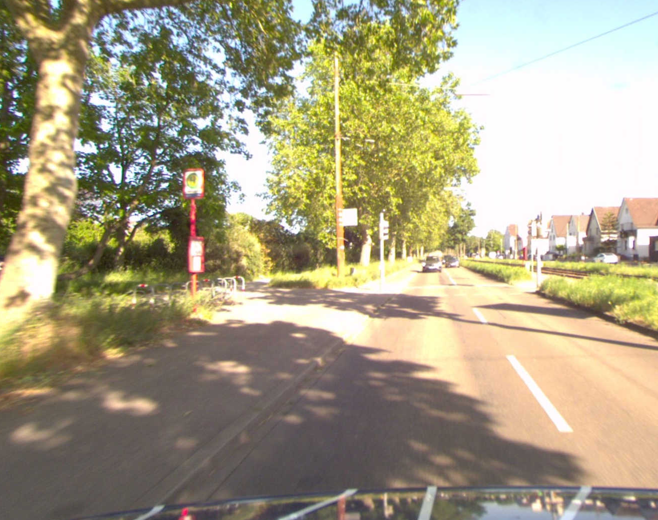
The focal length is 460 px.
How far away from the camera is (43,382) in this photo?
19.9 ft

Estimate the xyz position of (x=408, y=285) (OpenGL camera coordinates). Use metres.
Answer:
(4.59, -1.42, -24.88)

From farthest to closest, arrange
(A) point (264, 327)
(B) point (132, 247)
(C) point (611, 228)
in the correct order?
(C) point (611, 228) → (B) point (132, 247) → (A) point (264, 327)

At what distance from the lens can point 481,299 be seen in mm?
16945

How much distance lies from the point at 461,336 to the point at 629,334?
3.36 meters

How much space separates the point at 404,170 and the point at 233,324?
23182 mm

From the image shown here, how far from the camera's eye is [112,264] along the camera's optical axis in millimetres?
24704

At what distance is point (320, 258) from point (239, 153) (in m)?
27.5

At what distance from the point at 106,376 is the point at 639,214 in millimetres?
73909

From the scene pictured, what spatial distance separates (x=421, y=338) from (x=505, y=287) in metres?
15.7

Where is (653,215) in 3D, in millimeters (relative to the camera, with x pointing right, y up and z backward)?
(48950, 6720, -59811)

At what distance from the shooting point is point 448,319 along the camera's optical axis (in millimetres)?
11313

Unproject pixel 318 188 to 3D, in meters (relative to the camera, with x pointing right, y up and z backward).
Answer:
(-0.25, 3.52, -23.34)

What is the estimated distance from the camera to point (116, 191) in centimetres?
1916

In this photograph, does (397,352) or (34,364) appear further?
(397,352)

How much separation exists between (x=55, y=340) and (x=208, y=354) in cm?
195

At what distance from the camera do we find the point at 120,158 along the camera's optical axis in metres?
19.7

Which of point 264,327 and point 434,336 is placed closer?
point 434,336

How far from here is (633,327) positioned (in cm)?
815

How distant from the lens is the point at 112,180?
63.2ft

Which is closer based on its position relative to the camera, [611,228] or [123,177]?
[123,177]

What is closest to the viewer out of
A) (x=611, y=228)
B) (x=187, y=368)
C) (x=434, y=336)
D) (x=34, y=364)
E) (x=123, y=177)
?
(x=34, y=364)

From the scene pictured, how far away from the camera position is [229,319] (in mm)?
11837
